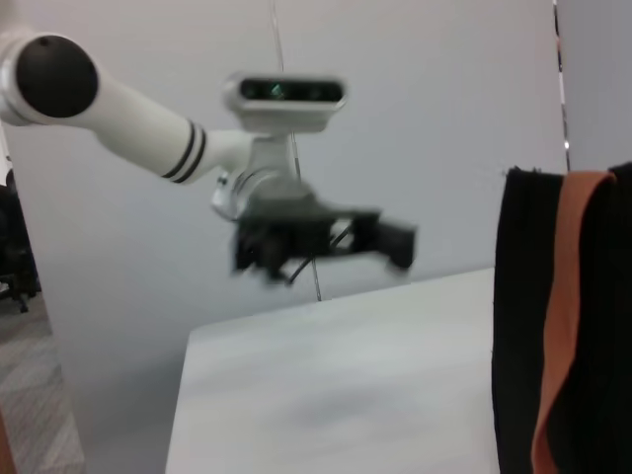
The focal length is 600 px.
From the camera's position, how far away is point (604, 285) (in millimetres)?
288

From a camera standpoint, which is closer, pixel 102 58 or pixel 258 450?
pixel 258 450

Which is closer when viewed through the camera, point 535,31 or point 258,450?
point 258,450

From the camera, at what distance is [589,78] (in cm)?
84.4

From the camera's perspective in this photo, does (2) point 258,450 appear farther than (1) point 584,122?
No

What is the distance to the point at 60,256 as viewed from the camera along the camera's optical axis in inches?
33.52

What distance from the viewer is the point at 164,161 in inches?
20.11

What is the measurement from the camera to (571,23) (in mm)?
859

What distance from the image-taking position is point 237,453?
1.580 feet

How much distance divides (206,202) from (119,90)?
395 millimetres

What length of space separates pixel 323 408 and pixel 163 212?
1.434 feet

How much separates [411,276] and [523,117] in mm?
290

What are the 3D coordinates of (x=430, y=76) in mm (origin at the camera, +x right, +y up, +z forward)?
(154, 233, 864)

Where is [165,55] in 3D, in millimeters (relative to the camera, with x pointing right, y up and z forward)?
(-211, 245, 807)

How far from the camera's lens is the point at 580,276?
296mm

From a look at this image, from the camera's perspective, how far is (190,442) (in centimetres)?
51.0

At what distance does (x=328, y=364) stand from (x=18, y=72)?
15.44 inches

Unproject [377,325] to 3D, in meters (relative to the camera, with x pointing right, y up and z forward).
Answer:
(0.067, -0.106, 0.731)

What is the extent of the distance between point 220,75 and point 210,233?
223 mm

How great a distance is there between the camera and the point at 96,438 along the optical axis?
2.969ft

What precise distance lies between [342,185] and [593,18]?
408 millimetres
